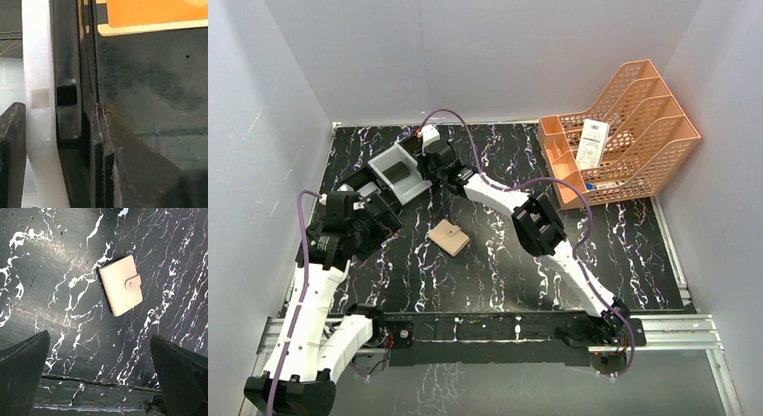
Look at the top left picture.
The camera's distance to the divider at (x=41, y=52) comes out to 143 mm.
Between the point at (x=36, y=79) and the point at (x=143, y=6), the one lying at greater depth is the point at (x=143, y=6).
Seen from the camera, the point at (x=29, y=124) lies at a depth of 137 mm.
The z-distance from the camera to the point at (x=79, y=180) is 147 mm.
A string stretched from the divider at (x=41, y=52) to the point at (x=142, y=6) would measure 99 mm.
